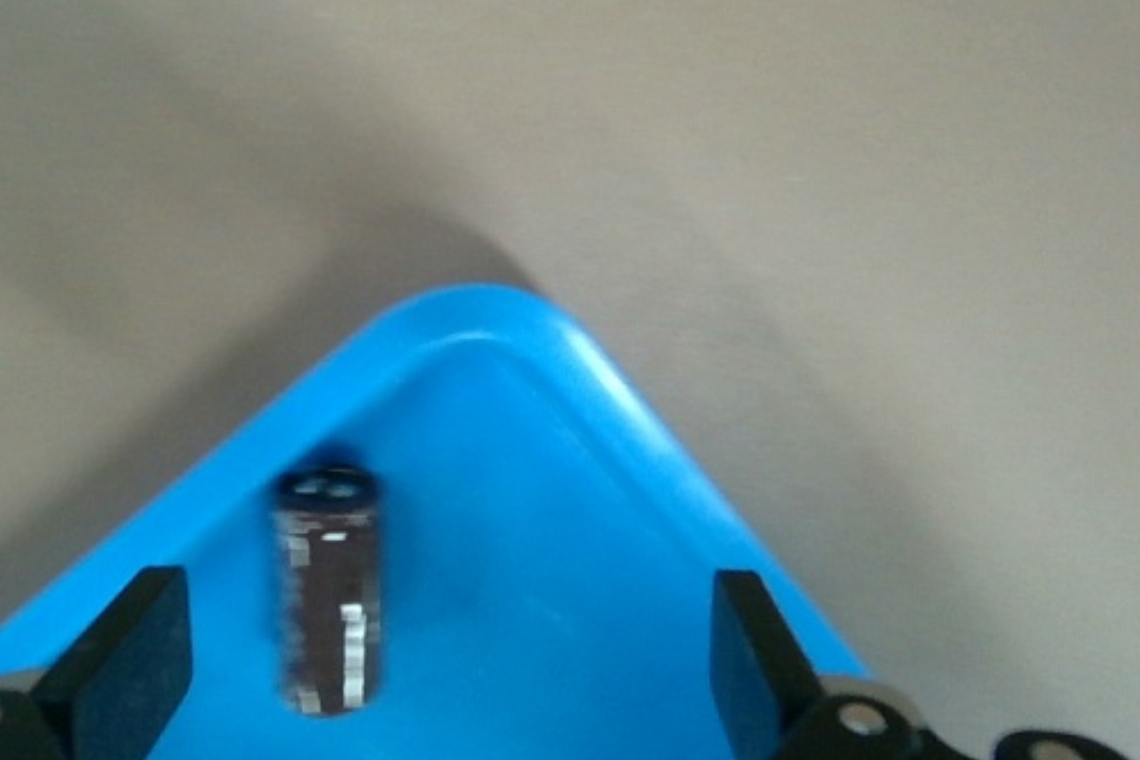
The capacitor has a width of 25 millimeters.
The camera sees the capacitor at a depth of 226 millimeters.
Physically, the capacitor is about 66 millimeters in length.
